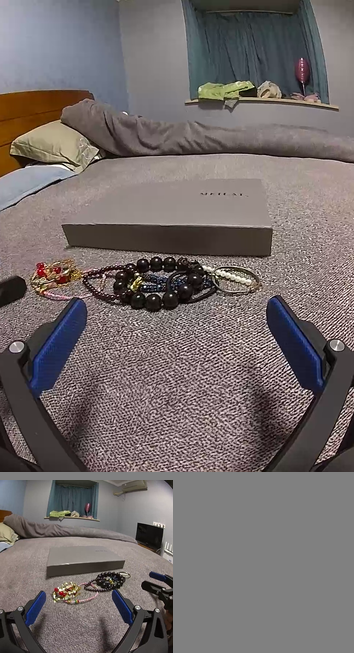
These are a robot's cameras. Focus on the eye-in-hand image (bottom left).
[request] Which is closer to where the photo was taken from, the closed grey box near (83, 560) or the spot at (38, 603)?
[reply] The nearer one is the spot at (38, 603).
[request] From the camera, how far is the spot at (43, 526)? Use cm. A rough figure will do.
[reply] The spot at (43, 526) sits about 75 centimeters away.
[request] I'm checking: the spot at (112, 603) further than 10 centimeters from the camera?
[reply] Yes
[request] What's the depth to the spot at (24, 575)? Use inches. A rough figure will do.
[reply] 8 inches, roughly.
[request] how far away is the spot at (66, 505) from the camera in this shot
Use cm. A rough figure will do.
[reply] Around 214 centimeters.
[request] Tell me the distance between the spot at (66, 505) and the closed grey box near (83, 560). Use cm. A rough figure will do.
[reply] It's about 284 centimeters.
